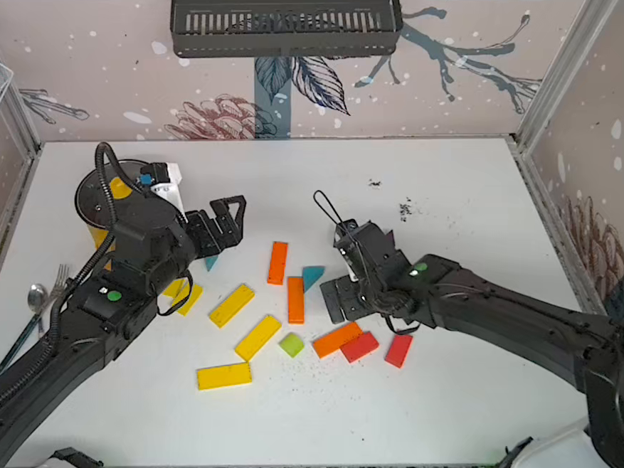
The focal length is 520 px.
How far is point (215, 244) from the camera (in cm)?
69.0
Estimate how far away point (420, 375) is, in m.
0.881
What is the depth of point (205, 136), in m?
1.265
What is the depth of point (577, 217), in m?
1.070
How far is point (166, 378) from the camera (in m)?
0.879
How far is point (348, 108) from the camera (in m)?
1.218
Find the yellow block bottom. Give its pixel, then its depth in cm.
(234, 374), 87.2 cm
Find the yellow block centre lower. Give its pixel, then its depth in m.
(267, 326), 0.934 m
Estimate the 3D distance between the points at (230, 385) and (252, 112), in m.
0.621
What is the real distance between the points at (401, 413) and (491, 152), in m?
0.666
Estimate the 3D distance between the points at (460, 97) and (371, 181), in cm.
29.0
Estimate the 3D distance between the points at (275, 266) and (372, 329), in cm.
21.4
